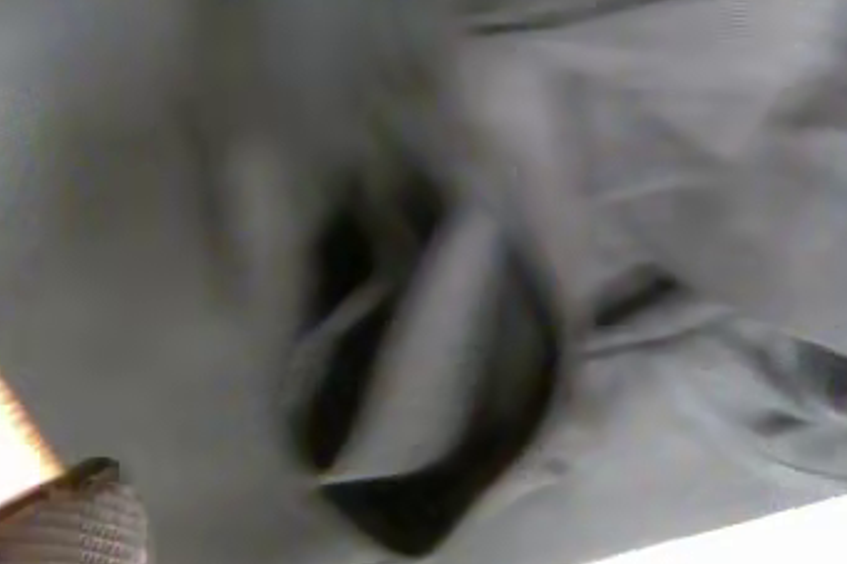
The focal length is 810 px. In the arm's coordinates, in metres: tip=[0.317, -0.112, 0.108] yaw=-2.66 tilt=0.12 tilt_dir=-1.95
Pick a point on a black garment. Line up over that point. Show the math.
Black garment: at (806, 145)
Going straight down, the gripper lands at: (473, 194)
Error right in the picture: about 0.081 m
Error up in the picture: about 0.011 m
Picture right, in the arm's axes = (cos(yaw), sin(yaw)) = (cos(-2.66), sin(-2.66)) = (-0.886, -0.463)
Picture up, in the arm's axes = (-sin(yaw), cos(yaw)) = (0.463, -0.886)
Move = error right * picture right + error up * picture up = 0.081 * (-0.886, -0.463) + 0.011 * (0.463, -0.886) = (-0.067, -0.047) m
New position = tip + move = (0.317, -0.112) + (-0.067, -0.047) = (0.250, -0.159) m
Length of the move = sqrt((-0.067)^2 + (-0.047)^2) = 0.082 m
Lined up before the move (within 0.02 m)? 0.082 >= 0.02, so no
